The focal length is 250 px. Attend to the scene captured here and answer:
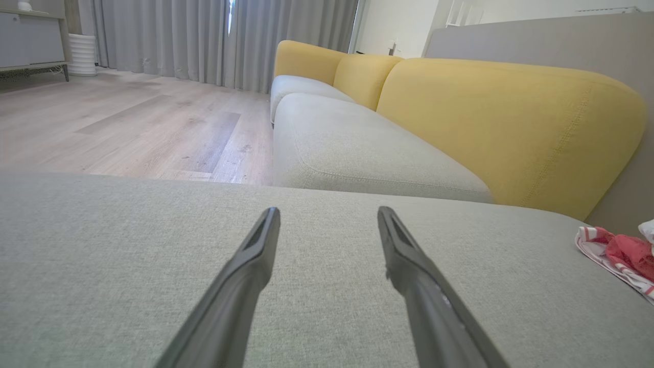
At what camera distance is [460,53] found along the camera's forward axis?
1340 millimetres

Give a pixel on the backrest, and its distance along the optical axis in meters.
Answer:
(510, 127), 0.692 meters

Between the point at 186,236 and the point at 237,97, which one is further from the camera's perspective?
the point at 237,97

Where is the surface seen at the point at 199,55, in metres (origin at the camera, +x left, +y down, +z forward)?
(1.526, -1.671, 2.941)

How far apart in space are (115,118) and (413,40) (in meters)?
2.025

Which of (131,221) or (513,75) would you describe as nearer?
(131,221)

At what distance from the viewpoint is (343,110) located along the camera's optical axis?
108.5cm

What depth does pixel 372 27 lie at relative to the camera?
8.268ft

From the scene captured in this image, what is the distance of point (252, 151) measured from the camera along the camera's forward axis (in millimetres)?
1448

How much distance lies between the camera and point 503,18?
1376mm

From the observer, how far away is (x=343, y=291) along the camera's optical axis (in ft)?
0.646

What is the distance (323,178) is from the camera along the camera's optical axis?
1.774 feet

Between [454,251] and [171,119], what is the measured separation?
1.875 metres

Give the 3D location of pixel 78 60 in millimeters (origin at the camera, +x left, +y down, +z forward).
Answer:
(2243, -1218, 2126)

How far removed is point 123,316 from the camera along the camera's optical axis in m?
0.148

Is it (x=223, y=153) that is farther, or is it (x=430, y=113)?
(x=223, y=153)

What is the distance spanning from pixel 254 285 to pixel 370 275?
6.36 inches

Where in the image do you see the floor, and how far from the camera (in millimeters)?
(127, 127), 1380 millimeters

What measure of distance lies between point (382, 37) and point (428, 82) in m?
1.510
